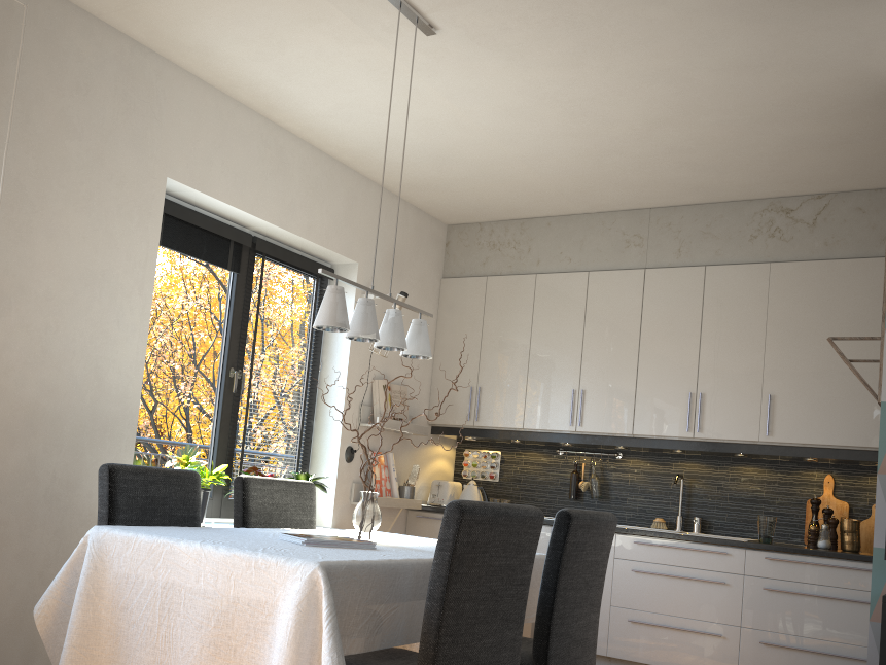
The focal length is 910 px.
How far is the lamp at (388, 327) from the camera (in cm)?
542.6
